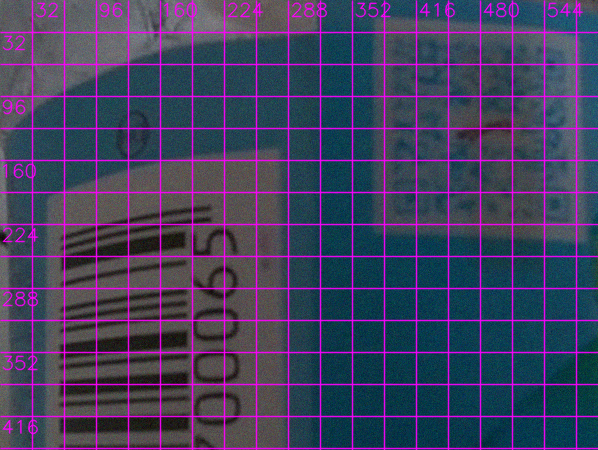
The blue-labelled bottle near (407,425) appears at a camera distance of 56 millimeters.
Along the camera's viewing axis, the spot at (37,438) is 67 millimeters out.
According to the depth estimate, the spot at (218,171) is 62 millimeters from the camera.
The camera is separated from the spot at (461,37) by 61 millimeters.
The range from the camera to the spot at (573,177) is 59 millimeters.
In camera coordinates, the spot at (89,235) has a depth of 66 millimeters.
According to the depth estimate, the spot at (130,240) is 64 millimeters from the camera.
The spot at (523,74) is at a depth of 60 millimeters.
